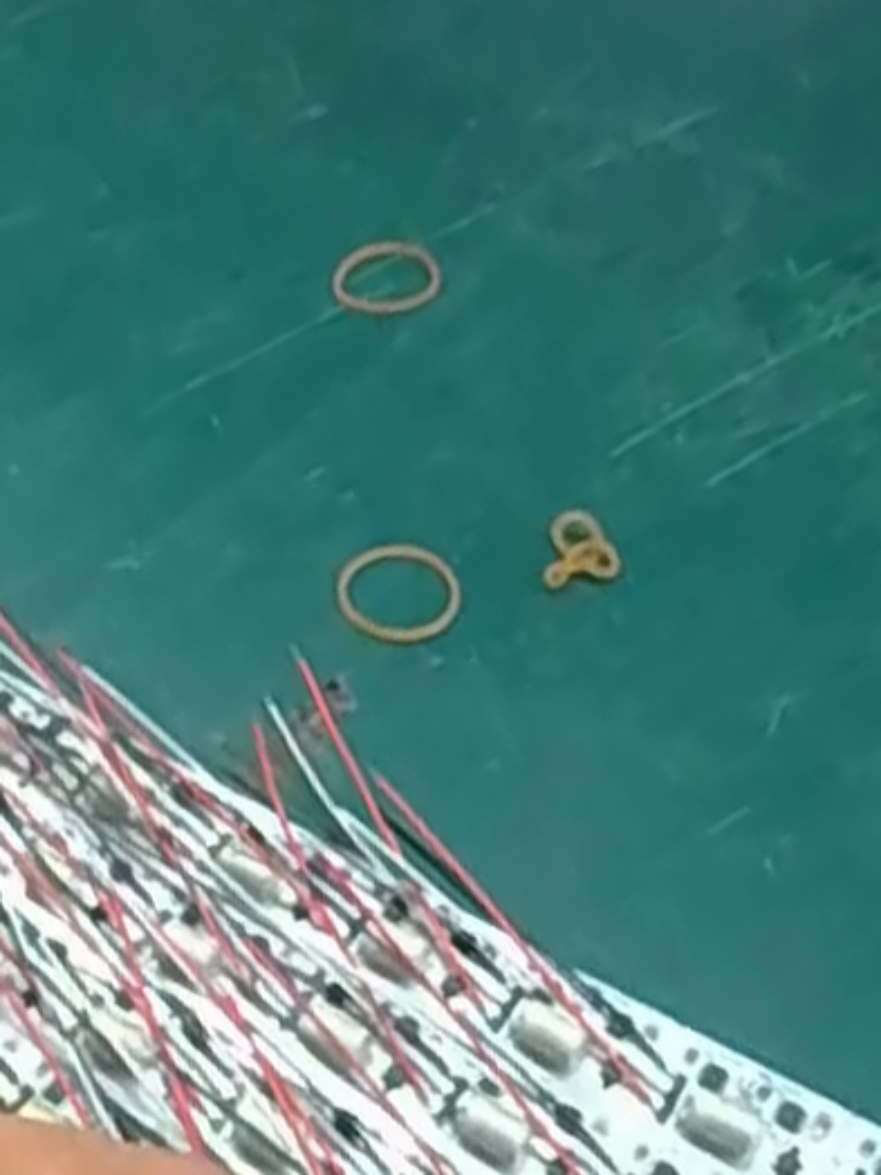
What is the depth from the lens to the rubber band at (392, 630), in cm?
39.6
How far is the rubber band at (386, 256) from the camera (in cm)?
47.4
